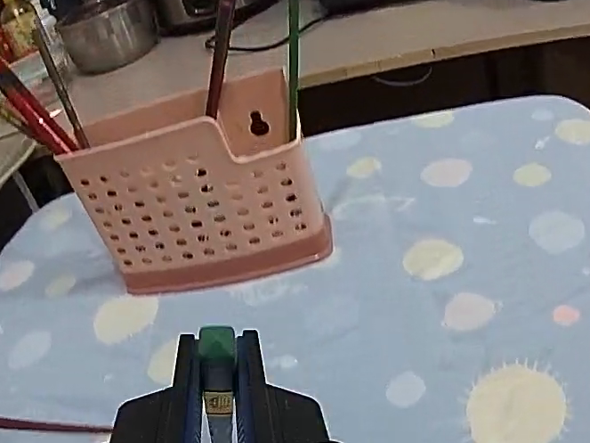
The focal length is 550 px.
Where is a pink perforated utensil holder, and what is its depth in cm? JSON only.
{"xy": [189, 199], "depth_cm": 41.5}
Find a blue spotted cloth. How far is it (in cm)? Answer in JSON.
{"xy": [511, 315], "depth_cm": 32.3}
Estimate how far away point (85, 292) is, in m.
0.507
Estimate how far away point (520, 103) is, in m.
0.524
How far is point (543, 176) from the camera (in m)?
0.418
